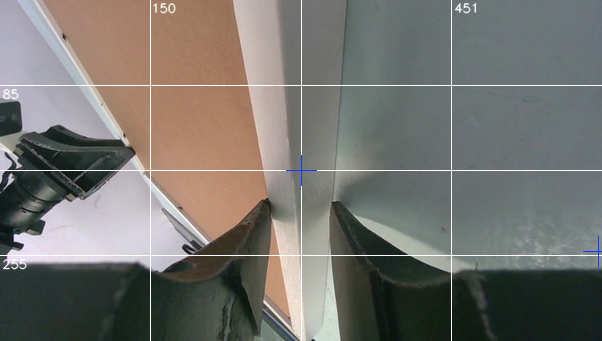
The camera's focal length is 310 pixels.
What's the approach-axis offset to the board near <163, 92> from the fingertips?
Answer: 103 mm
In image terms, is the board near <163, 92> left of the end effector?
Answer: yes
